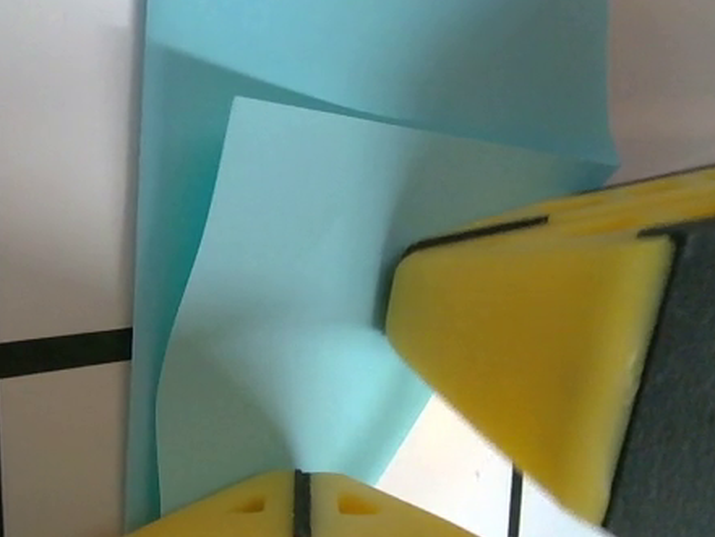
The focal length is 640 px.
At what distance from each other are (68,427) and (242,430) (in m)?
0.02

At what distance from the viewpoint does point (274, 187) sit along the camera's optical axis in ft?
0.28

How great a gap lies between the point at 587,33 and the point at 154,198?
0.326 ft

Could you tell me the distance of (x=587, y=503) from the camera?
7.7cm

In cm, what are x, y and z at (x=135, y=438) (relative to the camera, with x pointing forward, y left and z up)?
(7.8, 2.8, -2.1)

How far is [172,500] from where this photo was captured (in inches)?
3.23

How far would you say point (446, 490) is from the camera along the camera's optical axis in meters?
0.12

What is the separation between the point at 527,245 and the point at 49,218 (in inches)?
2.29

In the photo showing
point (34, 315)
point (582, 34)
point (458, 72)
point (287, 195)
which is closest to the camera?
point (34, 315)

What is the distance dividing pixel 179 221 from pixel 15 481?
0.116 ft

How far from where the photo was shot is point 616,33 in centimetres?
14.1

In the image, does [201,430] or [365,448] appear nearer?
[201,430]

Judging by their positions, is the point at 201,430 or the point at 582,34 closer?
the point at 201,430

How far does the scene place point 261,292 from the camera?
0.287 ft

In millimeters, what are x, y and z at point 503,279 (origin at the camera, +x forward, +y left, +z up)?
(84, -18, -1)

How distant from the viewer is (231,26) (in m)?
0.08

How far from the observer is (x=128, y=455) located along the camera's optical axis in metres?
0.08

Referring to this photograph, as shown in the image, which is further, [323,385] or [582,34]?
[582,34]

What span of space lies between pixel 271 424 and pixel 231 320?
0.057ft

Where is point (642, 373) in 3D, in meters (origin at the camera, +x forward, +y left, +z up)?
(0.074, -0.031, -0.012)

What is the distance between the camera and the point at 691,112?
0.554 ft

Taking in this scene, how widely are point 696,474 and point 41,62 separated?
0.277 ft

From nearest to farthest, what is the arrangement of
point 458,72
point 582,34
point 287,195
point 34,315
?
point 34,315 → point 287,195 → point 458,72 → point 582,34
